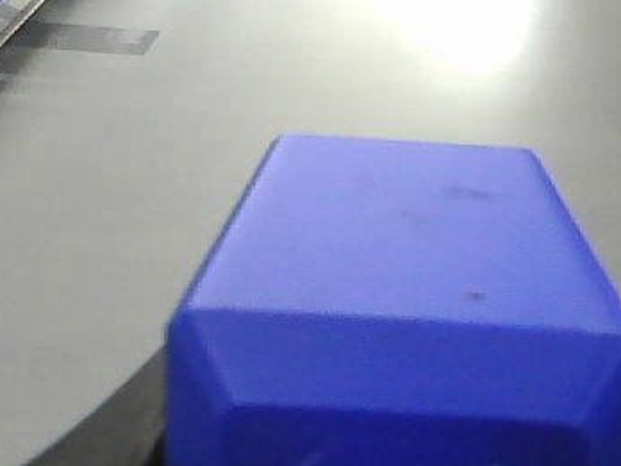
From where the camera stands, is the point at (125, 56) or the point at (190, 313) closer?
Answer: The point at (190, 313)
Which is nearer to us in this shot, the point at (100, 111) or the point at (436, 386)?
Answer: The point at (436, 386)
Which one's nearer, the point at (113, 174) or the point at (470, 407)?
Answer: The point at (470, 407)
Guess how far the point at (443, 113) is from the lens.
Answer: 2.01 meters
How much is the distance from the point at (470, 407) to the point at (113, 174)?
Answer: 1.86 meters
